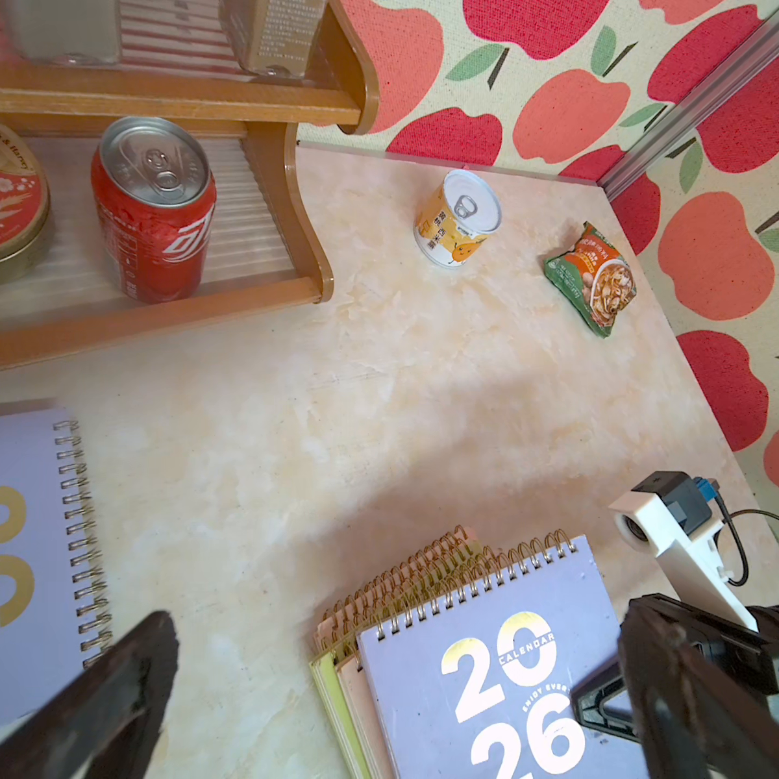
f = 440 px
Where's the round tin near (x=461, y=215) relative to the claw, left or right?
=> Right.
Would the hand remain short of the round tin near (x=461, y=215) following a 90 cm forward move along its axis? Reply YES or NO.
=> NO.
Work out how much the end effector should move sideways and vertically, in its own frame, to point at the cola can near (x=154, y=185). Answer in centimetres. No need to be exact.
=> 13 cm left, 7 cm up.
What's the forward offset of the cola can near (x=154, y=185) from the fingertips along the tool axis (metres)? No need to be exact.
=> 0.19 m.
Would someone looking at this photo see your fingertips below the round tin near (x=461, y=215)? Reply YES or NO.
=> YES.
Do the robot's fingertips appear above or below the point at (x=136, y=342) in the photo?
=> Below.
